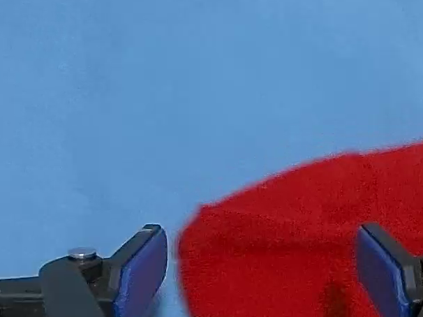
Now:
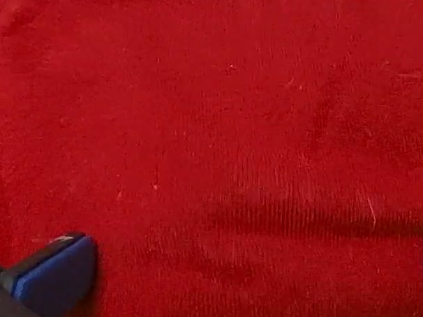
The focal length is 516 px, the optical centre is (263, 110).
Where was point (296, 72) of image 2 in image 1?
out of view
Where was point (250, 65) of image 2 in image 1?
out of view
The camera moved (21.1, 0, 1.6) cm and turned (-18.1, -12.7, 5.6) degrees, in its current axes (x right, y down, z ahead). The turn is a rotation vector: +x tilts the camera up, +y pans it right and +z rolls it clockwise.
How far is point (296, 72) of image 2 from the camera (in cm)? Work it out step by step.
In image 1: out of view, so can't triangulate
Depth by eye ≈ 15.8 cm
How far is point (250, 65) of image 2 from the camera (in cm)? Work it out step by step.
In image 1: out of view, so can't triangulate
Depth by eye ≈ 16.1 cm
